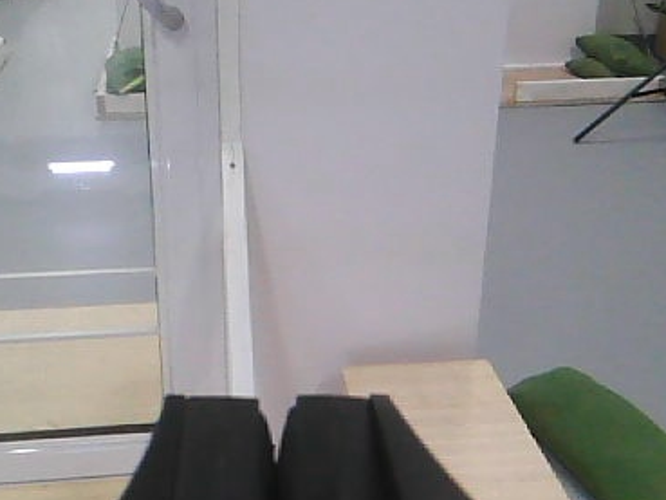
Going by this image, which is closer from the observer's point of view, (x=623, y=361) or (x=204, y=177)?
(x=204, y=177)

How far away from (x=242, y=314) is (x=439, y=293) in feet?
1.179

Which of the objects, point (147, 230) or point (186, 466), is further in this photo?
point (147, 230)

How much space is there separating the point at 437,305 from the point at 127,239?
1.664 feet

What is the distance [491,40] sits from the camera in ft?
4.253

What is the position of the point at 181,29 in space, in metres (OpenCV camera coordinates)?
(-0.207, -0.301, 1.197)

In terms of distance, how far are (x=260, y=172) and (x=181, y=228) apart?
14.7 centimetres

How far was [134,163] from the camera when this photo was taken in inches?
50.73

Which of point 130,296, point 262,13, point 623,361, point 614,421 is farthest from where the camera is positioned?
point 623,361

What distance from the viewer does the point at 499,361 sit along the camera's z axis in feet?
6.314

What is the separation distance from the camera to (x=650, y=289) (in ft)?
7.314

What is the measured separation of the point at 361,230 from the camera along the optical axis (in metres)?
1.377

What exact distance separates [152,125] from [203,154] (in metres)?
0.084

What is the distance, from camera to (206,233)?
1.332 meters

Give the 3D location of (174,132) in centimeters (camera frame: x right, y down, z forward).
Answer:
(-22.7, -16.8, 125.6)

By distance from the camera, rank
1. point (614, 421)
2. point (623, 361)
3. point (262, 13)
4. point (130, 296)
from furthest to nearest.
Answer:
point (623, 361), point (614, 421), point (130, 296), point (262, 13)

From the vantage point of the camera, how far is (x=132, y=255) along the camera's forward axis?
4.421ft

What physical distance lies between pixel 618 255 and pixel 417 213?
1.195 metres

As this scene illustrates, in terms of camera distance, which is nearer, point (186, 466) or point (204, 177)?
point (186, 466)

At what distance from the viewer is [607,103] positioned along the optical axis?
145.87 inches

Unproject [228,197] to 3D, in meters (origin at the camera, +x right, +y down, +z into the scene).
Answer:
(-0.151, -0.076, 1.275)

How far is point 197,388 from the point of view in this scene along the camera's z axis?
1322mm

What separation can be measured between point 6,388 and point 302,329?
48.5 centimetres
